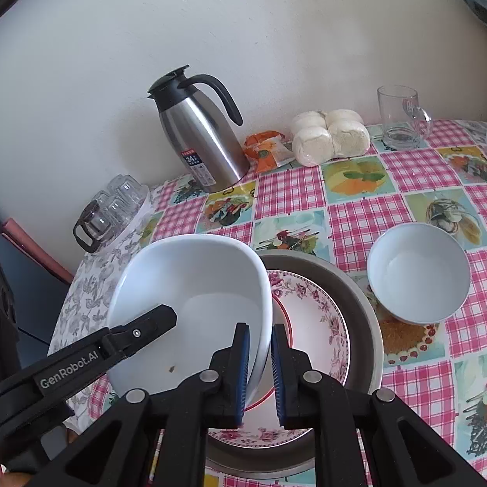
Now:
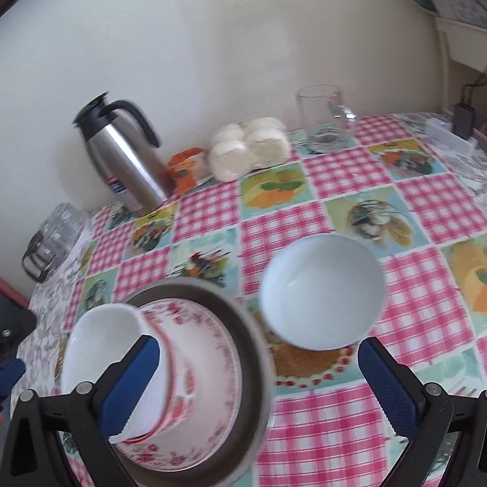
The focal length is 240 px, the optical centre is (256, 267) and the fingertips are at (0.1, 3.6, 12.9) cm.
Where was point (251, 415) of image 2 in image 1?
[355, 387]
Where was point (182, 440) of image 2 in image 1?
[273, 414]
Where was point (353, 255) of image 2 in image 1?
[442, 245]
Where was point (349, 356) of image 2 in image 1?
[431, 336]
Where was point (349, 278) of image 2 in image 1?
[436, 265]
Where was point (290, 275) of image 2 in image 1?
[389, 256]
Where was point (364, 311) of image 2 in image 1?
[451, 295]
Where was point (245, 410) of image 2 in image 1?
[350, 381]
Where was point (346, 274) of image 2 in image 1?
[434, 261]
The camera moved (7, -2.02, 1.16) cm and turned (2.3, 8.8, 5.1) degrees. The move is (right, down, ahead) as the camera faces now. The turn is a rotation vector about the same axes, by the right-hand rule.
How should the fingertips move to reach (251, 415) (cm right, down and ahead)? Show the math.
Same point in image 1: (355, 387)
Lens distortion: too large to triangulate
Estimated depth ~ 16.0 cm
Right of the camera ~ -0.4 cm
Down from the camera ~ 11.5 cm
Offset = (right, down, depth) - fingertips = (-0.4, 11.5, 16.0) - (0.1, 3.6, 12.9) = (-0.5, 7.9, 3.1) cm
Between the fingers? no
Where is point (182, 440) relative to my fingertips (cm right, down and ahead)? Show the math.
Same point in image 1: (273, 414)
Lens distortion: too large to triangulate
Estimated depth ~ 17.5 cm
Right of the camera ~ -7.0 cm
Down from the camera ~ 16.4 cm
Offset = (right, down, depth) - fingertips = (-7.0, 16.4, 17.5) - (0.1, 3.6, 12.9) = (-7.1, 12.8, 4.6) cm
Between the fingers? no
